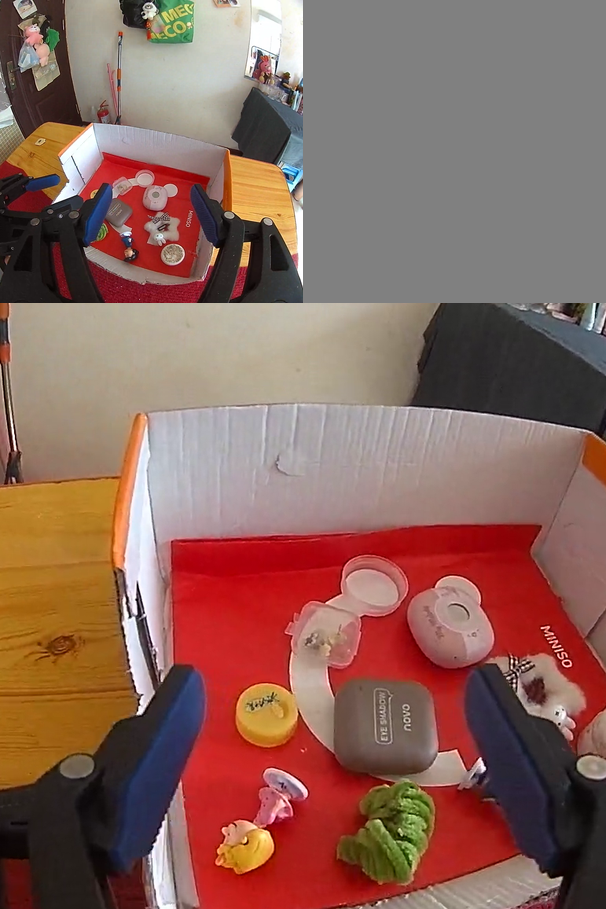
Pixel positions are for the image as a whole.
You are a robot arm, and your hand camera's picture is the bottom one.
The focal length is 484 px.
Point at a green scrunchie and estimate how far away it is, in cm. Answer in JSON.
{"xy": [390, 832], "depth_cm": 16.9}
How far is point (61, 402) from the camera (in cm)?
105.9
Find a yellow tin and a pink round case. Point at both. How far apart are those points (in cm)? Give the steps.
Yellow tin: pixel (266, 712), depth ~ 21.8 cm
Pink round case: pixel (450, 632), depth ~ 26.3 cm
Offset in the image plane ~ 10.2 cm
Depth offset = 26.3 - 21.8 = 4.5 cm
Straight-line distance = sqrt(offset in the image plane**2 + depth offset**2) = sqrt(10.2**2 + 4.5**2) = 11.1 cm
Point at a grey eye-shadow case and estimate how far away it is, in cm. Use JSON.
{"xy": [384, 727], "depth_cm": 21.5}
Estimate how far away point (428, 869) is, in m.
0.175
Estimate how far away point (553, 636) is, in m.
0.294
